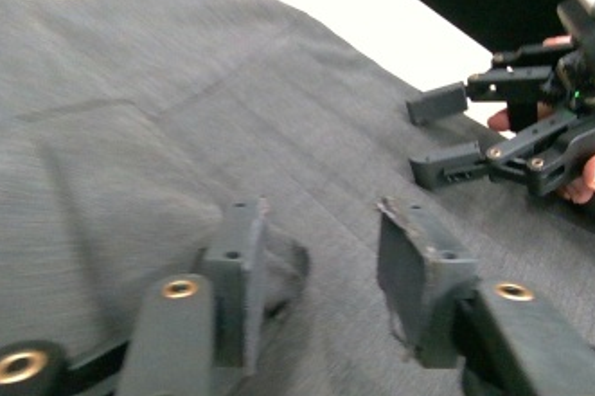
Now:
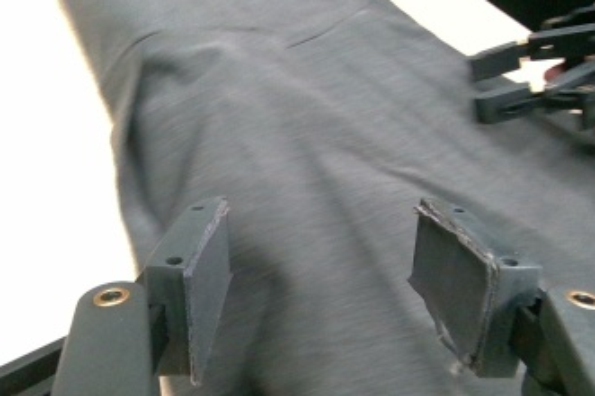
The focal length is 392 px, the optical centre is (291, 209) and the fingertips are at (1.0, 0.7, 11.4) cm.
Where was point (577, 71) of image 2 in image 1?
[526, 135]
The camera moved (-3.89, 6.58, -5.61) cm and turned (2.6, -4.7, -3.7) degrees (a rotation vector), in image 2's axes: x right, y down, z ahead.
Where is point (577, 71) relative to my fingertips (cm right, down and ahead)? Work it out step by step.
Match in image 1: (526, 135)
Lens distortion: small
With the camera's turn undone = (526, 135) rotated by (-2.6, 4.7, 3.7) degrees = (574, 167)
Shift in y = 167 - 71 = 96 px
Pixels from centre = 167 - 209 = -42 px
Depth = (focal length * move down - pixels from centre * move ahead) / shift = (392 * 6.58 - (-42) * (-5.61)) / 96 = (2579.36 - 235.62) / 96 = 2343.74 / 96 = 24.4 cm
Right of the camera ~ 18.1 cm
Down from the camera ~ -8.7 cm
From the fingertips = (right, down, depth) - fingertips = (18.1, -8.7, 24.4) - (1.0, 0.7, 11.4) = (17.1, -9.4, 13.0) cm
Between the fingers? no
